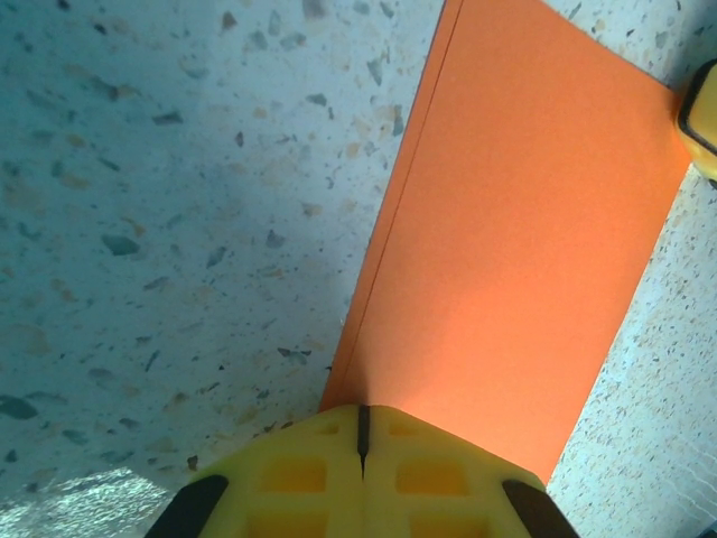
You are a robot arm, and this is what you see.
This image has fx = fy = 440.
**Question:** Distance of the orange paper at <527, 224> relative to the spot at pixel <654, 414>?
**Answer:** 5.9 inches

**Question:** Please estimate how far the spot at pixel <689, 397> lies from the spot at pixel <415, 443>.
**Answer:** 7.9 inches

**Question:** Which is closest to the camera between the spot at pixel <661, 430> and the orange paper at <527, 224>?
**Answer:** the orange paper at <527, 224>

